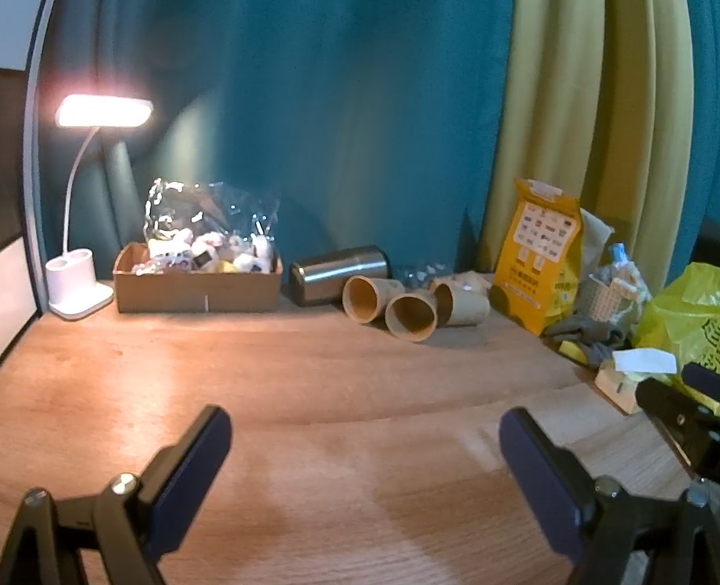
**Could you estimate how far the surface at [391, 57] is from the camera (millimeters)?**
Approximately 511mm.

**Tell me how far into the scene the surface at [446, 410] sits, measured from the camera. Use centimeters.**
Somewhere near 38.4cm.

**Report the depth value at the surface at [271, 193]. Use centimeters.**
It's about 57.5cm away.

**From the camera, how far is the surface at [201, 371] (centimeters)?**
The depth is 37.4cm.

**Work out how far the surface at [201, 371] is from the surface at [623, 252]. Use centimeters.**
About 73.7cm, straight-line.

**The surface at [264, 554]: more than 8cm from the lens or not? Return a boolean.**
true

